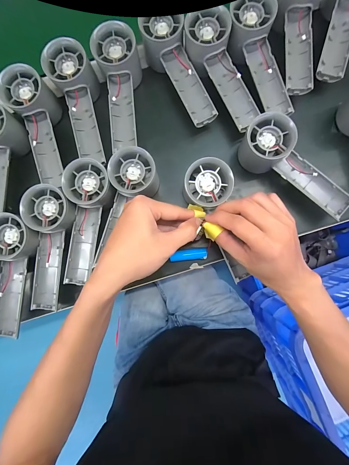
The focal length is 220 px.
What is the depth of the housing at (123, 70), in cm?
30.3
